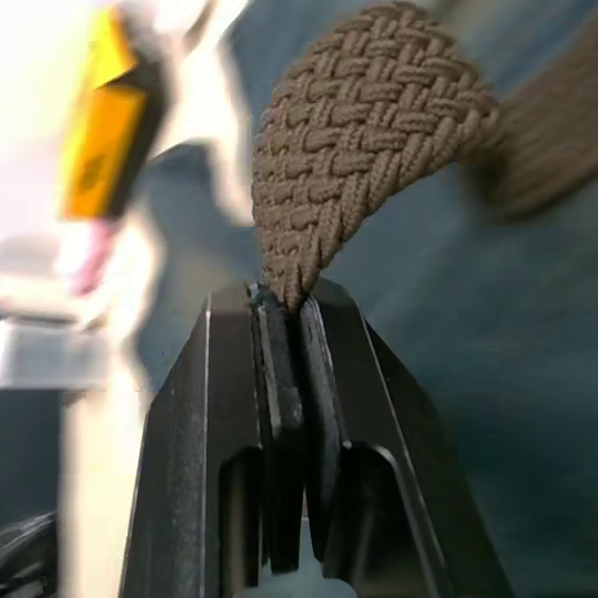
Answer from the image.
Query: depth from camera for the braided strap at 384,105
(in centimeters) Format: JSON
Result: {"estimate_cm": 8}
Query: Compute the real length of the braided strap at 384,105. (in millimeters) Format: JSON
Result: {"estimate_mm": 45}
